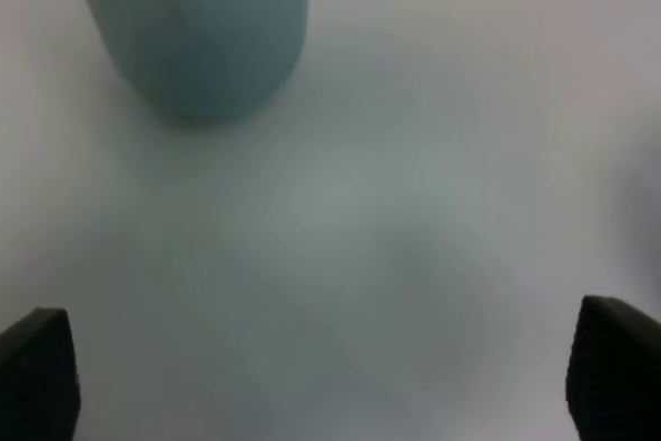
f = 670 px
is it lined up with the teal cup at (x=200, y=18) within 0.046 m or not No
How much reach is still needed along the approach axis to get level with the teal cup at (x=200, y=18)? 81 mm
